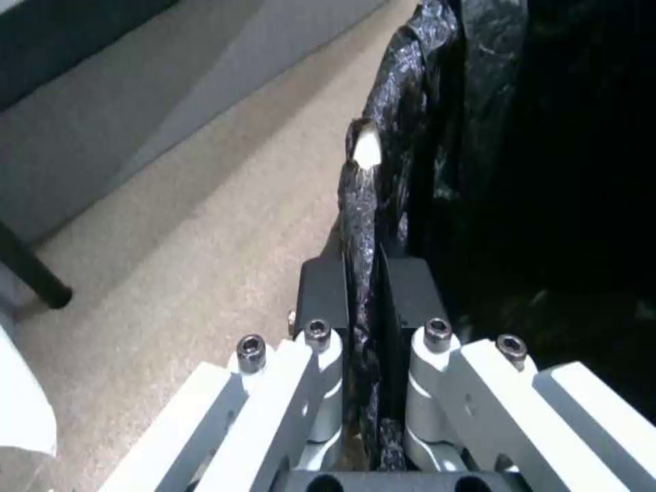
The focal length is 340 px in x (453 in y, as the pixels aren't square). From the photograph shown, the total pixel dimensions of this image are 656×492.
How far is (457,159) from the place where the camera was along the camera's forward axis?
0.16 meters

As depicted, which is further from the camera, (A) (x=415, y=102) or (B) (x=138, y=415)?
(B) (x=138, y=415)

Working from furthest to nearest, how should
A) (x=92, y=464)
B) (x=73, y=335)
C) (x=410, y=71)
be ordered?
1. (x=73, y=335)
2. (x=92, y=464)
3. (x=410, y=71)

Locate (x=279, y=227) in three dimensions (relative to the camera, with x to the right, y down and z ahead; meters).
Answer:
(-0.072, -0.022, 0.474)

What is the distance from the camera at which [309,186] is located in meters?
0.51

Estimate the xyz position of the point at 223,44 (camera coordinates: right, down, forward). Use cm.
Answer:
(-17.5, -25.2, 55.0)

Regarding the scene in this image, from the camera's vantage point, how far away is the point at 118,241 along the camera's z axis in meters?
0.47

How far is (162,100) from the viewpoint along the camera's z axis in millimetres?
519

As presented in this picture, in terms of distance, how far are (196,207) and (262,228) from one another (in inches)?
4.26

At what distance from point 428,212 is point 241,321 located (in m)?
0.29

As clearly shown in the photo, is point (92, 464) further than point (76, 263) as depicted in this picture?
No

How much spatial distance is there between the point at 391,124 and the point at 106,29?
37.5cm

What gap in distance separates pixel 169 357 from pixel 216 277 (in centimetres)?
9.1

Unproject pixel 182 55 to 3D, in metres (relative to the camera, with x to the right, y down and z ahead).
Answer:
(-0.226, -0.223, 0.512)

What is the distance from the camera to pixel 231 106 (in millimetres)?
611

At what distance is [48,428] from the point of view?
0.34m

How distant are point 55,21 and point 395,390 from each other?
40.4cm

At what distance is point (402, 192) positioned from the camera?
0.477 ft

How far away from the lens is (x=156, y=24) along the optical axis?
1.543 ft

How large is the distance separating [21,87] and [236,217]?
246 millimetres

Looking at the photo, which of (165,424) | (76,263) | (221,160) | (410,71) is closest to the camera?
(165,424)

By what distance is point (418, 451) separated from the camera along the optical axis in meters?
0.09

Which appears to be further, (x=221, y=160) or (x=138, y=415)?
(x=221, y=160)
